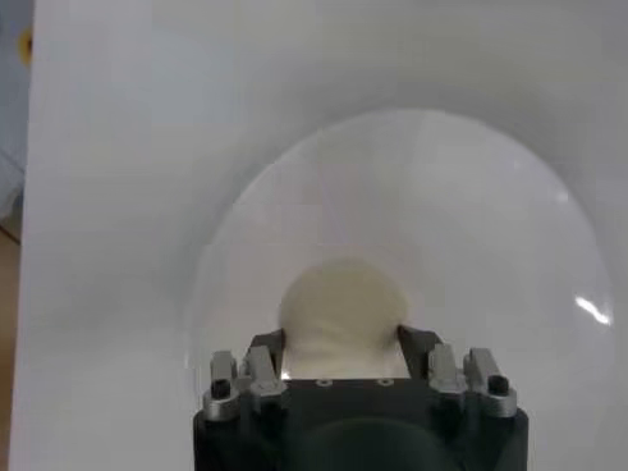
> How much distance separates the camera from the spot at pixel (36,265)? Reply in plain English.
It's 26.5cm away.
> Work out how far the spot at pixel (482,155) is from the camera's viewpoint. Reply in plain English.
It's about 29.7cm away.
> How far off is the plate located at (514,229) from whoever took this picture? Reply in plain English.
I'd estimate 31.1cm.
